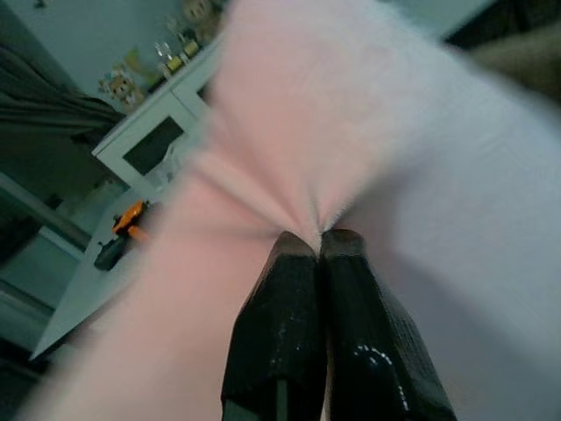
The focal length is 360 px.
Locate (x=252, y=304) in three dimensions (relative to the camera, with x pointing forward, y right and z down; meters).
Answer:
(0.067, -0.006, 0.018)

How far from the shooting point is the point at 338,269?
73mm

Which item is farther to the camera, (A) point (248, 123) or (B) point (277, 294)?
(A) point (248, 123)

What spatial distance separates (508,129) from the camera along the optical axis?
0.373 feet

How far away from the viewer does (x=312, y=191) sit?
0.099 metres

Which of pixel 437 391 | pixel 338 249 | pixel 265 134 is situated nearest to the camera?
pixel 437 391

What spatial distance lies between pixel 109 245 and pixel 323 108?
818mm

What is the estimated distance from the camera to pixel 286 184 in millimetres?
103

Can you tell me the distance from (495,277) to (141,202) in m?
0.724

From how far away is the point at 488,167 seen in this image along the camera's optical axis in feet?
0.362

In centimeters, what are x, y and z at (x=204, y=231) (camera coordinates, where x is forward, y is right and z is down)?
(11.7, -2.6, 0.7)

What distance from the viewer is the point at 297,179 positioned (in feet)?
0.334

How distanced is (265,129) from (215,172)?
0.071 ft

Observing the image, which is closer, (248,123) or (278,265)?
(278,265)

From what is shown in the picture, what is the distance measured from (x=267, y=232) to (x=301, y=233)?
15 mm

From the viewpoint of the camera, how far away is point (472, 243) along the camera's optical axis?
0.106 metres

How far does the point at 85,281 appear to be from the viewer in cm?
86.0

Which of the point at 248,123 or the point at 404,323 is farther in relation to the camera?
the point at 248,123

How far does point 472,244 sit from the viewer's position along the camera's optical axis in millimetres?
106

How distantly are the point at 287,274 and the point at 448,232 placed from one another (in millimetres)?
59

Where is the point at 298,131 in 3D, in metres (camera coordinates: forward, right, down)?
(0.108, 0.004, -0.024)

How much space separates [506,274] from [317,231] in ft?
0.198

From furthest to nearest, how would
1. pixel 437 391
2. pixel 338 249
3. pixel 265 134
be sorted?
pixel 265 134 > pixel 338 249 > pixel 437 391
